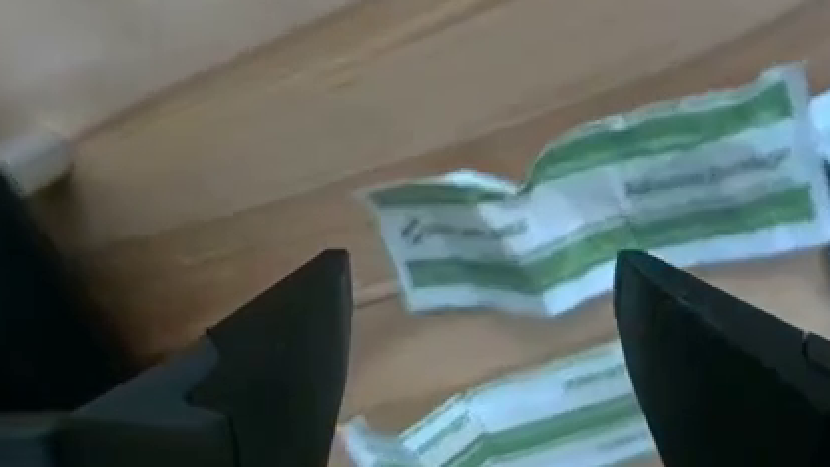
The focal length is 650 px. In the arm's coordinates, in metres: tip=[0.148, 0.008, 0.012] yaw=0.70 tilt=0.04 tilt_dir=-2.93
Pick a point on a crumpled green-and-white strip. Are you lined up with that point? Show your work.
Crumpled green-and-white strip: pixel (605, 210)
Where the gripper would land: (484, 239)
Offset right in the picture ≈ 0.023 m
Offset up in the picture ≈ 0.007 m
Picture right, in the arm's axes = (cos(yaw), sin(yaw)) = (cos(0.70), sin(0.70)) = (0.765, 0.644)
Picture up, in the arm's axes = (-sin(yaw), cos(yaw)) = (-0.644, 0.765)
Move = offset right · picture right + offset up · picture up = 0.023 · (0.765, 0.644) + 0.007 · (-0.644, 0.765) = (0.013, 0.020) m
New position = tip + move = (0.148, 0.008) + (0.013, 0.020) = (0.161, 0.028) m
Length of the move = √(0.013² + 0.020²) = 0.024 m
Lined up (within 0.02 m)? 0.024 ≥ 0.02, so no
